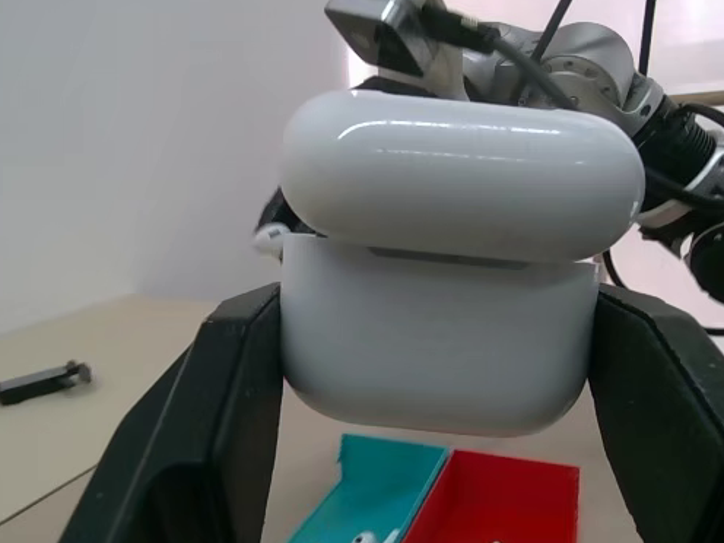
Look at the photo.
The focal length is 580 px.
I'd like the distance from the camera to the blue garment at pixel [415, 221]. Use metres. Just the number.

can't see any blue garment

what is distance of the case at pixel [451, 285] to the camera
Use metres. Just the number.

0.089

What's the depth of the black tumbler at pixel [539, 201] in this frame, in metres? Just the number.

black tumbler not visible

